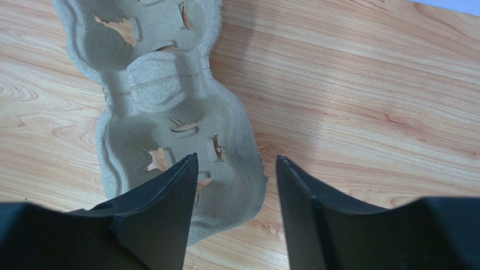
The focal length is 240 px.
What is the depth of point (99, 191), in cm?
20.4
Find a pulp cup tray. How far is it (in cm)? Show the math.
Position in the image: (169, 106)
Edges: (96, 130), (231, 92)
Size in pixels = √((231 - 96)² + (130 - 92)²) = 140 px
Actual size ≈ 9.1 cm
Distance = focal length × actual size / size in pixels = 240 × 9.1 / 140 = 15.6 cm
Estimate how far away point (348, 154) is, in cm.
19.0
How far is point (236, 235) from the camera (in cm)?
19.9
